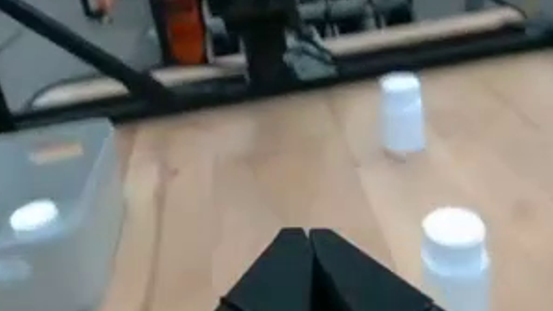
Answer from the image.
depth at the point at (382,300): 7.5 centimetres
distance between the point at (250,168) and the point at (404,112): 16.6 centimetres
range offset the point at (17,17) behind the point at (404,112): 11.5 centimetres
the point at (499,241) z-depth: 47.3 centimetres
